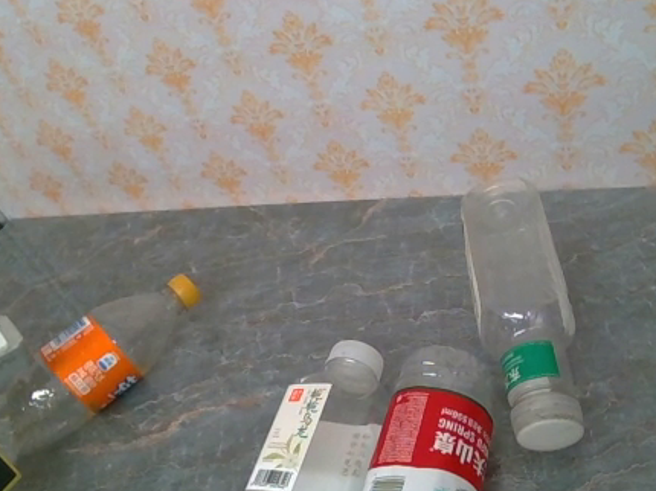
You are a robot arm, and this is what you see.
**Question:** Cropping in from just one edge, from which edge, top or bottom, would the green-label bottle at 524,322 survive longer than the red-label bottle at 420,482?
1. bottom 2. top
**Answer:** 1

**Question:** After rotating the image 360 degrees, does the white-label bottle at 295,444 appear to the left of the red-label bottle at 420,482?
1. no 2. yes
**Answer:** 2

**Question:** If you number the objects in this photo along a horizontal line so that the red-label bottle at 420,482 gets a larger number than the white-label bottle at 295,444, do you start counting from the right or left?
1. left 2. right
**Answer:** 1

